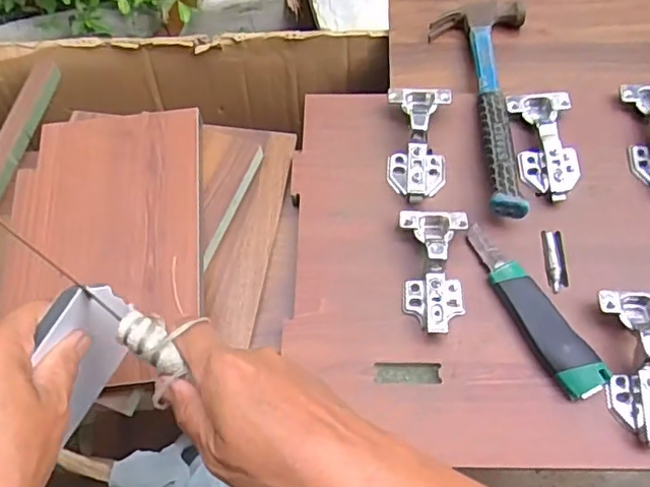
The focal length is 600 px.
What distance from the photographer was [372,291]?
509 millimetres

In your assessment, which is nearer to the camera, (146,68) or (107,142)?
(107,142)

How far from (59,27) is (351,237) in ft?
3.34

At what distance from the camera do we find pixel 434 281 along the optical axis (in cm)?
48.5

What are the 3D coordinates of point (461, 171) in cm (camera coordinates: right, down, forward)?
(12.7, -6.7, 55.2)

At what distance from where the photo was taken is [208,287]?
1.724 ft

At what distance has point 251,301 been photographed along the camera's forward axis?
20.55 inches

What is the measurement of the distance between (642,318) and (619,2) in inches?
13.53

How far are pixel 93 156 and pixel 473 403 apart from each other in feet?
1.30

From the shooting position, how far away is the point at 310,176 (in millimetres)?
560

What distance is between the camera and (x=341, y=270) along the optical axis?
52.1 cm

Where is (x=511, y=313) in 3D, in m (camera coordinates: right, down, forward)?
(0.154, 0.058, 0.485)

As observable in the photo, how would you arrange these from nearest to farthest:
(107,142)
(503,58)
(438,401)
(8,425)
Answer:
(8,425)
(438,401)
(107,142)
(503,58)

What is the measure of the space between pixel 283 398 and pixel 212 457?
1.69 inches

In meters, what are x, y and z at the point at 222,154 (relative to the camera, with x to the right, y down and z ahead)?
(-0.095, -0.083, 0.565)

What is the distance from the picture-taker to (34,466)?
0.848 feet

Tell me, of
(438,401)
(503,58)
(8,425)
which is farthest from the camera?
(503,58)

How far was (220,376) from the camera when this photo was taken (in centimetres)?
28.7

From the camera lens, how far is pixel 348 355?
0.49m

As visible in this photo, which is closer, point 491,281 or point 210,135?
point 491,281

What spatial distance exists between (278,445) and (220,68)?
0.51 m

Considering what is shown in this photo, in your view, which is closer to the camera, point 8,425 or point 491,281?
point 8,425

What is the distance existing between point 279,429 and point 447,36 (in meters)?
0.50
